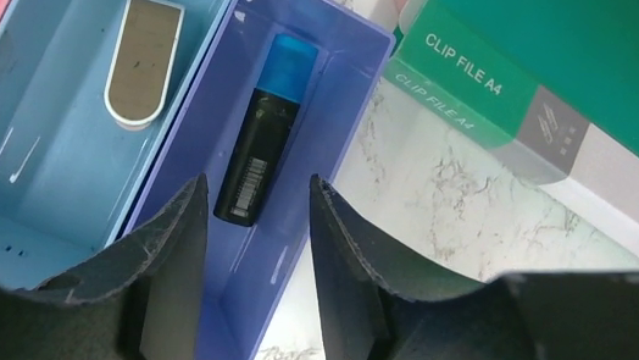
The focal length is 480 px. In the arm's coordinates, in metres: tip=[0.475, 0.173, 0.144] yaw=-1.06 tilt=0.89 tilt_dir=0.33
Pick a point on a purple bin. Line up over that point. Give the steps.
Purple bin: at (251, 261)
Going straight down, the gripper lands at: (213, 160)
Error right in the picture ~ 0.018 m
Error up in the picture ~ -0.052 m
Picture right, in the arm's axes = (cos(yaw), sin(yaw)) = (cos(-1.06), sin(-1.06)) = (0.489, -0.872)
Picture up, in the arm's axes = (-sin(yaw), cos(yaw)) = (0.872, 0.489)
Move = error right * picture right + error up * picture up = 0.018 * (0.489, -0.872) + (-0.052) * (0.872, 0.489) = (-0.037, -0.041) m
Target = tip + move = (0.475, 0.173) + (-0.037, -0.041) = (0.438, 0.132) m
Distance to move = sqrt((-0.037)**2 + (-0.041)**2) = 0.055 m
Lined up before the move (within 0.02 m)? 0.055 >= 0.02, so no
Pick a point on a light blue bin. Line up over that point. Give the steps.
Light blue bin: at (32, 180)
Going straight down, the gripper lands at: (213, 160)
Error right in the picture ~ -0.095 m
Error up in the picture ~ -0.008 m
Picture right, in the arm's axes = (cos(yaw), sin(yaw)) = (cos(-1.06), sin(-1.06)) = (0.489, -0.872)
Picture up, in the arm's axes = (-sin(yaw), cos(yaw)) = (0.872, 0.489)
Move = error right * picture right + error up * picture up = -0.095 * (0.489, -0.872) + (-0.008) * (0.872, 0.489) = (-0.053, 0.079) m
Target = tip + move = (0.475, 0.173) + (-0.053, 0.079) = (0.422, 0.252) m
Distance to move = sqrt((-0.053)**2 + 0.079**2) = 0.095 m
Lined up before the move (within 0.02 m)? 0.095 >= 0.02, so no
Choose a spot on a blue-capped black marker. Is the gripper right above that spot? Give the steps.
Blue-capped black marker: at (276, 98)
Going straight down, the gripper lands at: (213, 160)
Error right in the picture ~ 0.031 m
Error up in the picture ~ 0.035 m
Picture right, in the arm's axes = (cos(yaw), sin(yaw)) = (cos(-1.06), sin(-1.06)) = (0.489, -0.872)
Picture up, in the arm's axes = (-sin(yaw), cos(yaw)) = (0.872, 0.489)
Move = error right * picture right + error up * picture up = 0.031 * (0.489, -0.872) + 0.035 * (0.872, 0.489) = (0.046, -0.010) m
Target = tip + move = (0.475, 0.173) + (0.046, -0.010) = (0.521, 0.163) m
Distance to move = sqrt(0.046**2 + (-0.010)**2) = 0.047 m
Lined up (within 0.02 m)? 0.047 >= 0.02, so no
